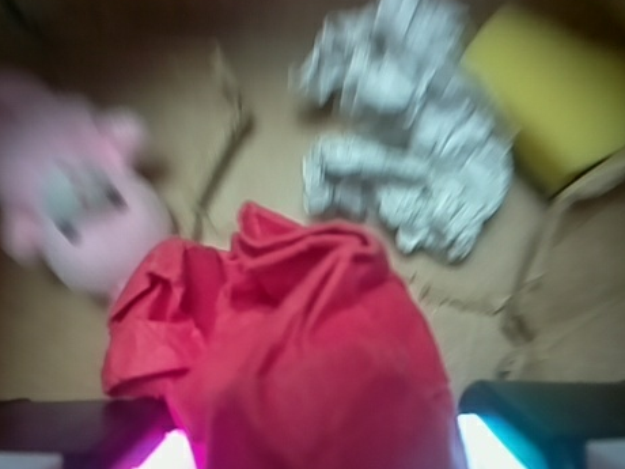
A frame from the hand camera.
blurred pink plush bunny position in the image: (59, 196)
white-grey paper wad (x, y): (413, 142)
